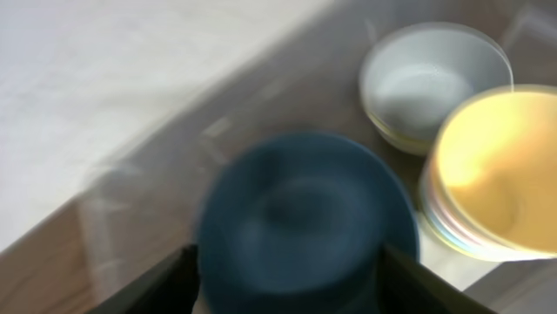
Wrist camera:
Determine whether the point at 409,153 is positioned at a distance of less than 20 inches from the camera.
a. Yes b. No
a. Yes
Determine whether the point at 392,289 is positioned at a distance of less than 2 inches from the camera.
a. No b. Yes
a. No
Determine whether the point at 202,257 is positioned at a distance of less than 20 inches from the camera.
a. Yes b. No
a. Yes
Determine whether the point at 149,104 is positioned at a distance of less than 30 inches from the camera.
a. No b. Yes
b. Yes
